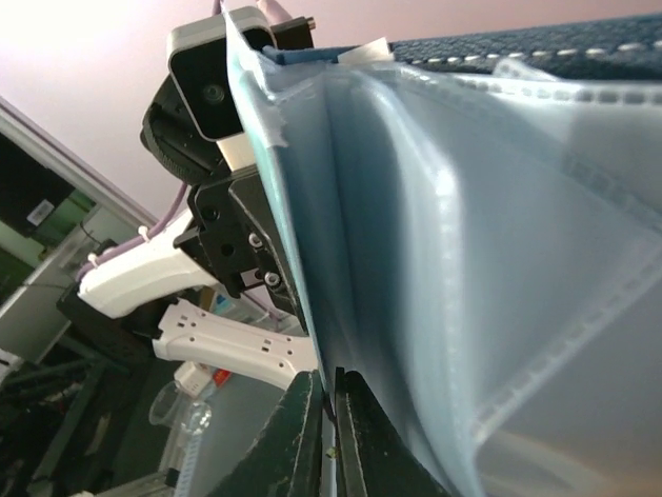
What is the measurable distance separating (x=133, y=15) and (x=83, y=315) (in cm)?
40.1

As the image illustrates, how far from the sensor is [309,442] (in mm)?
66

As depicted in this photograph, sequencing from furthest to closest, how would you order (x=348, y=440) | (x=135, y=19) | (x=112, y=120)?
(x=112, y=120)
(x=135, y=19)
(x=348, y=440)

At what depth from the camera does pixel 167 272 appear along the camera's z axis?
0.37 metres

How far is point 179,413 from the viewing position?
0.85 meters

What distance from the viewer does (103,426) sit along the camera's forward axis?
2.88 m

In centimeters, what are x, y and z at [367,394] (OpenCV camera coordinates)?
(0.7, 2.8, 7.8)

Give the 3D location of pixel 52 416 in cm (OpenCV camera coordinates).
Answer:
(-194.3, 117.0, 283.9)

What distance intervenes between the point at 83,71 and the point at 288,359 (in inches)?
20.04

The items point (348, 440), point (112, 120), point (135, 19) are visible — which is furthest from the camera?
point (112, 120)

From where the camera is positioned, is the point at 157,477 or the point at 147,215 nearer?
the point at 147,215

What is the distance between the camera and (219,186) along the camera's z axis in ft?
0.59

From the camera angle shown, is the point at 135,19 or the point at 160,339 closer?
the point at 160,339

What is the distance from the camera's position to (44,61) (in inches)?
22.95

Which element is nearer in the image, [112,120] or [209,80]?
[209,80]

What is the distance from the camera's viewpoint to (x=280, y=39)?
0.532 ft

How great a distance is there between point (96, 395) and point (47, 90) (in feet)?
10.24

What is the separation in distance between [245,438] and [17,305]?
49.5cm

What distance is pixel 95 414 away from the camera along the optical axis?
297.8cm

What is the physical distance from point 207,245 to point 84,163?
620mm

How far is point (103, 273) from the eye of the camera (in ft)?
1.34

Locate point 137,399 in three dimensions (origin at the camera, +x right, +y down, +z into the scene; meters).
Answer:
(-1.342, 1.048, 2.842)
